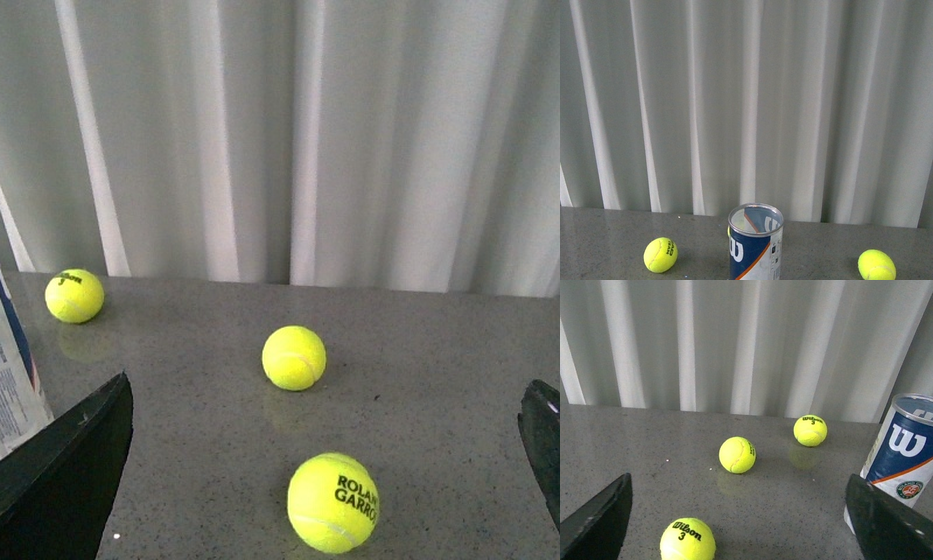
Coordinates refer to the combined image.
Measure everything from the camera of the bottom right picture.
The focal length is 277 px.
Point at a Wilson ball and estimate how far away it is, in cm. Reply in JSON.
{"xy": [688, 546], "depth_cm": 31.3}
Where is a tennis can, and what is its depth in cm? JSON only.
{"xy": [902, 458], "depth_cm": 31.4}
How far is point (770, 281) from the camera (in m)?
0.541
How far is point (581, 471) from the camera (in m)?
0.495
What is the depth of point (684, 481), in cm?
48.7
